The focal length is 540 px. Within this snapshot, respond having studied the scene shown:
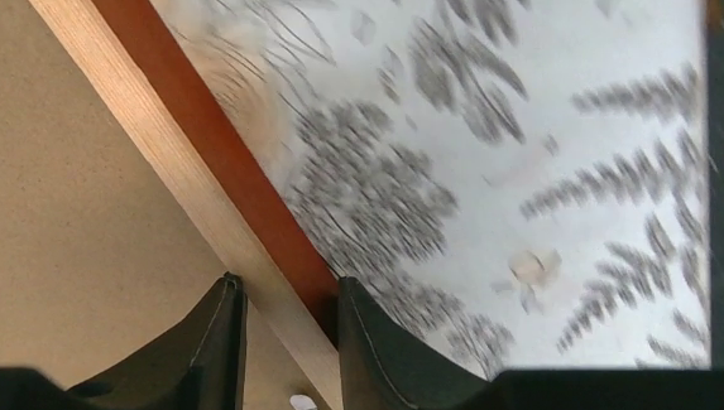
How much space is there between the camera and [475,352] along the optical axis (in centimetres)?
15.9

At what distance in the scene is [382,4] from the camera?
11.7cm

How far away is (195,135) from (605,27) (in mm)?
89

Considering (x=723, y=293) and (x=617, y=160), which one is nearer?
(x=617, y=160)

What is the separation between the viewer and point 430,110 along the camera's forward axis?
12.7 centimetres

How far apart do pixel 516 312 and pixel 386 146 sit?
58 millimetres

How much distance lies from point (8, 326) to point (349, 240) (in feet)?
0.46

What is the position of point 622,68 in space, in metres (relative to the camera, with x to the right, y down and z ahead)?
(0.052, -0.027, 0.115)

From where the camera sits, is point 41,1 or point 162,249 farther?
point 162,249

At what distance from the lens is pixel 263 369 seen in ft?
0.56

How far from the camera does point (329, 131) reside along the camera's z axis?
0.440 feet

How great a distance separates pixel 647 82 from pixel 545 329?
6.8cm

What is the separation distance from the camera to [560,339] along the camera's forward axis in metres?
0.15

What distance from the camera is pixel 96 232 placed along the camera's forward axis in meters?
0.15

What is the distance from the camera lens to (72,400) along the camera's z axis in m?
0.04

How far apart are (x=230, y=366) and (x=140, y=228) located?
0.219 ft

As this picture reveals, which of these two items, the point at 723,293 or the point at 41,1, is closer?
the point at 41,1

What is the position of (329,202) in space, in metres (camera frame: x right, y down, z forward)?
(-0.009, -0.001, 0.144)

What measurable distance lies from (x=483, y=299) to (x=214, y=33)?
0.319 ft

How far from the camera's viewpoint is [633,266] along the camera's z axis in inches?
5.33

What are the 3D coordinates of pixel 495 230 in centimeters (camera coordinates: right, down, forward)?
(3.3, 0.6, 13.8)
